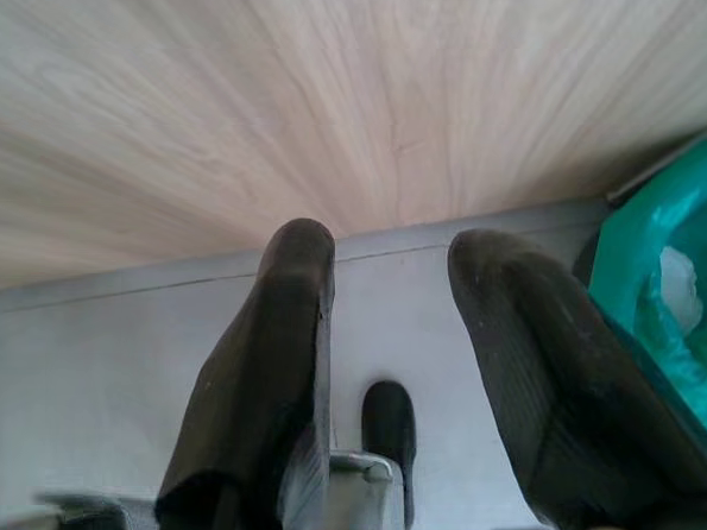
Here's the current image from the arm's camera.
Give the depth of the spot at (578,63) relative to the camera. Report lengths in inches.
I'd estimate 9.1 in.
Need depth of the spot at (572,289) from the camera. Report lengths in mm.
Somewhere near 68 mm.
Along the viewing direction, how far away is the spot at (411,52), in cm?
20.5 cm or so.
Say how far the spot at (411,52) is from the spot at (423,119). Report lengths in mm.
Roughly 72 mm in a straight line.
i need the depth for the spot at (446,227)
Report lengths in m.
It's roughly 0.591 m from the lens.
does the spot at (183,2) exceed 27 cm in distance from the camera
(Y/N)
N
